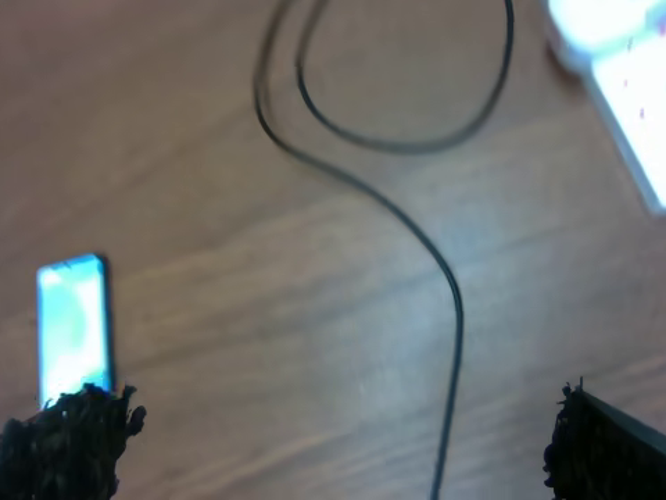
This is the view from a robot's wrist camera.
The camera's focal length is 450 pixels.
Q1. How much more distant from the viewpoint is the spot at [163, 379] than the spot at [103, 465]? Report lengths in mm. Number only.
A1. 283

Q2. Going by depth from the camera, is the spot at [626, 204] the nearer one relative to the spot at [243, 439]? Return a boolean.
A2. true

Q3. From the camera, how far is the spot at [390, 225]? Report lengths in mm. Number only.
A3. 332

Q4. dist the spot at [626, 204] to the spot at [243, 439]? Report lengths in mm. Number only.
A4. 313

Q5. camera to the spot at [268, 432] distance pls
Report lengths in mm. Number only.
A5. 335

